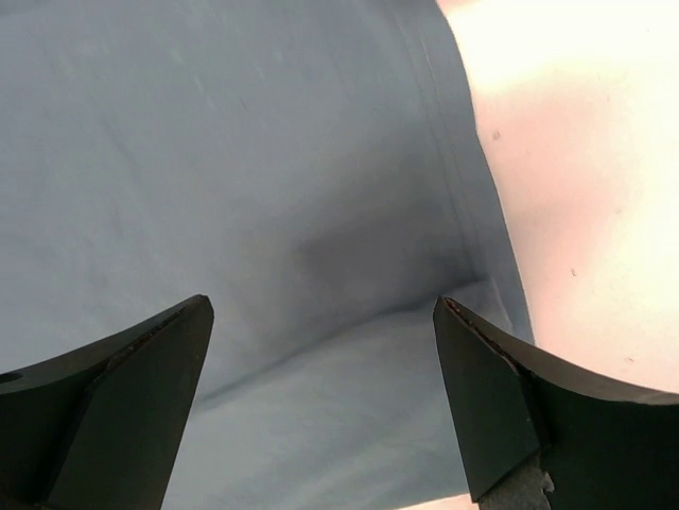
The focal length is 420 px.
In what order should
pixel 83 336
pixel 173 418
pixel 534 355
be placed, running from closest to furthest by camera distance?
1. pixel 534 355
2. pixel 173 418
3. pixel 83 336

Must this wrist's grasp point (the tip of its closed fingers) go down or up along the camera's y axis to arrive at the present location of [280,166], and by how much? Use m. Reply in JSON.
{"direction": "up", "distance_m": 0.063}

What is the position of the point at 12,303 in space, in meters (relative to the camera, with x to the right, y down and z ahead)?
(-0.191, 0.024, 0.239)

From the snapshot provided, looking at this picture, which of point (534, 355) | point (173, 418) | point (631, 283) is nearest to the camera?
point (534, 355)

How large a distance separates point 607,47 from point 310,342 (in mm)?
202

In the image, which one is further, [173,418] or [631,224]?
[631,224]

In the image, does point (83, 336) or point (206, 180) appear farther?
point (83, 336)

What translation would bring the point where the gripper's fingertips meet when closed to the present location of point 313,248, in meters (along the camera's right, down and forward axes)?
(-0.007, -0.024, 0.069)

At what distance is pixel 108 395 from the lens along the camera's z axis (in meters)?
0.084

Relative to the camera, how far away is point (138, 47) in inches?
7.43

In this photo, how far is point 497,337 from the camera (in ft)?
0.339

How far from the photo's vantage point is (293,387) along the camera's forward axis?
0.818 ft

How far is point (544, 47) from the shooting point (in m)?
0.180

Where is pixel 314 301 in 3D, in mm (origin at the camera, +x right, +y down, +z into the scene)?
(-14, 22, 229)

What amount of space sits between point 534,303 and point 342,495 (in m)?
0.178

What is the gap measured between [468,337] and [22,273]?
0.245 metres

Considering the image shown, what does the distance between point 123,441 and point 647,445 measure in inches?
3.77

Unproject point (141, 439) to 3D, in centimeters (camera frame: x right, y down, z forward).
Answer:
(-4.7, 4.2, 9.8)

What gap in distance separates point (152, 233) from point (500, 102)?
0.185m

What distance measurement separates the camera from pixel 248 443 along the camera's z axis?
266 millimetres

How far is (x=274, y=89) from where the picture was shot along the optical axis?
19.2cm

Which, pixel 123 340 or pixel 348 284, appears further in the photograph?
pixel 348 284

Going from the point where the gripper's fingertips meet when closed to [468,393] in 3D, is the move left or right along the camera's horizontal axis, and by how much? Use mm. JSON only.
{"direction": "right", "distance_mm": 41}

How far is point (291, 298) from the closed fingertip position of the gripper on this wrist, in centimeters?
8.2

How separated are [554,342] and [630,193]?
0.086m

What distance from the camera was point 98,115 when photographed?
0.200m

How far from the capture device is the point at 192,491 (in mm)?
284
